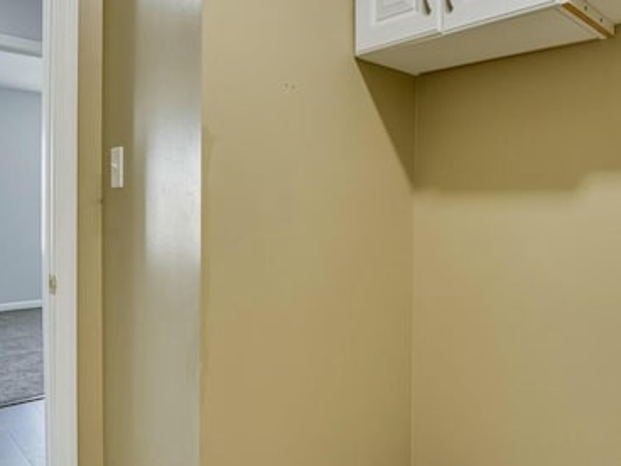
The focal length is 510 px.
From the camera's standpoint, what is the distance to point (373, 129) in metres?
1.63

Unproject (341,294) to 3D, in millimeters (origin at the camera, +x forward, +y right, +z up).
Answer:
(1577, 99, -186)

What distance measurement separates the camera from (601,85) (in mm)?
1356

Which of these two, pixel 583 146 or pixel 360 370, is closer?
pixel 583 146

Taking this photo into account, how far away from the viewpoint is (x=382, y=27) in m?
1.44

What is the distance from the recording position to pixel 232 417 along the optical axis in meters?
1.34

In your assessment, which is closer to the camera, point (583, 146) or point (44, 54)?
point (583, 146)

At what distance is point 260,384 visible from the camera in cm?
139

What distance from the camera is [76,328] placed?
175 cm

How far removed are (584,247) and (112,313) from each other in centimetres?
149

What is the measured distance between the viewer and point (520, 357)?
1553mm

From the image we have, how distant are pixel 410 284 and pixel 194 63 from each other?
1043 millimetres

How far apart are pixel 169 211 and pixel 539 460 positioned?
1.29m

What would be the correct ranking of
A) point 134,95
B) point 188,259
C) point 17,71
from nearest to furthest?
point 188,259
point 134,95
point 17,71

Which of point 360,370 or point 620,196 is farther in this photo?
point 360,370

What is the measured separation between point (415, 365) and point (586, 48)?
116cm

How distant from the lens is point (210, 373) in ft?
4.25

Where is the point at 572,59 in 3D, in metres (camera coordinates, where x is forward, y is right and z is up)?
(1.40, 0.76, 0.50)

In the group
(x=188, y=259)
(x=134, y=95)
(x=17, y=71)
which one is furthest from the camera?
(x=17, y=71)

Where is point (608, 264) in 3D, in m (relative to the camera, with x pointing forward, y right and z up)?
(1.37, 0.82, -0.08)

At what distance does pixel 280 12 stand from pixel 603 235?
1083mm

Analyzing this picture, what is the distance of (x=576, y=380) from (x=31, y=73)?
18.6ft

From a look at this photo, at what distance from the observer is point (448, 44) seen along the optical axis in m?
1.39
